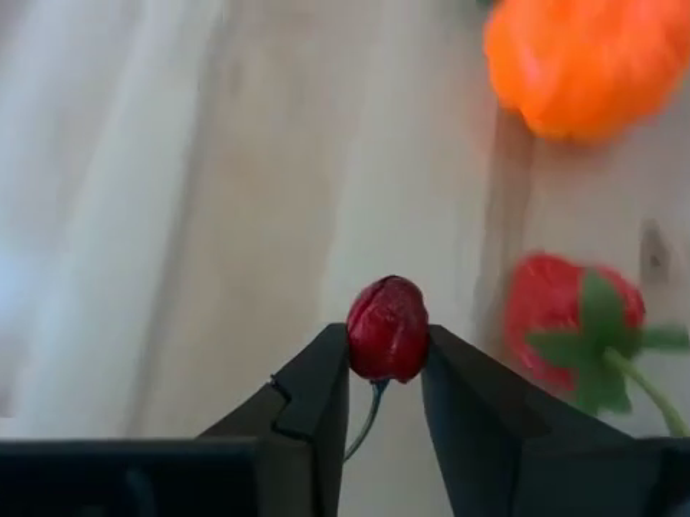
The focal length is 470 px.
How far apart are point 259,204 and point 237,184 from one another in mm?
11

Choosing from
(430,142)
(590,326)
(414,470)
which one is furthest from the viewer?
(430,142)

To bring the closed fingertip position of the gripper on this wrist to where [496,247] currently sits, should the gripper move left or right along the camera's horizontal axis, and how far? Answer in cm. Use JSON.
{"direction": "right", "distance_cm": 3.5}

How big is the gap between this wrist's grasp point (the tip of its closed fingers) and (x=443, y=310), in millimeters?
32

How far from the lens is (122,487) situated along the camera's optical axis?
3.5 cm

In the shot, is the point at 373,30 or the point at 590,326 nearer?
the point at 590,326

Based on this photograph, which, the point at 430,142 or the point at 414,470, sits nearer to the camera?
the point at 414,470

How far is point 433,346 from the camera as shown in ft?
0.305

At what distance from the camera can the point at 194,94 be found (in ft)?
0.534

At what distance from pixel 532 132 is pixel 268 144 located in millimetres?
85

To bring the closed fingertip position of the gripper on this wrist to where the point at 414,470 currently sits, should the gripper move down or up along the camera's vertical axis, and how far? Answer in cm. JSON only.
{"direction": "down", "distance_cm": 3.7}

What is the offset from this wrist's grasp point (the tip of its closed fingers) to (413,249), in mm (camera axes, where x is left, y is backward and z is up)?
(-11, -31, 23)

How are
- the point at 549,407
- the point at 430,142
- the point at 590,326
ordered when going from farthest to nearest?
the point at 430,142
the point at 590,326
the point at 549,407

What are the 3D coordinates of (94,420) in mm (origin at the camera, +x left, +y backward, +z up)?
(74, -136, -48)

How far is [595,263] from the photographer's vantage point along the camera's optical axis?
0.133 metres

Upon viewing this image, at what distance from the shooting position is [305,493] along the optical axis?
0.053 metres

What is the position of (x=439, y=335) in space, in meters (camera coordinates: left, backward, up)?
(-0.020, -0.098, -0.016)

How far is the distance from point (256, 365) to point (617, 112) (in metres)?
0.118

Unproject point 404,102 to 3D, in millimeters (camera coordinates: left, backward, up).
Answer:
(-20, -154, 51)

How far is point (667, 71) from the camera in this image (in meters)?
0.113

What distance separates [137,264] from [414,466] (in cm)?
10.3

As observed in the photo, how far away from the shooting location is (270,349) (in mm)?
136

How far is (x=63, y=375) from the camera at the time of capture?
5.53 inches

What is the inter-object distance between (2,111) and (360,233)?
0.142 m

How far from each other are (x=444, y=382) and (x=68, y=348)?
4.69 inches

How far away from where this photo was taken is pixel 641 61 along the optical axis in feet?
0.365

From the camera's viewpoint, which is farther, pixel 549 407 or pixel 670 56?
pixel 670 56
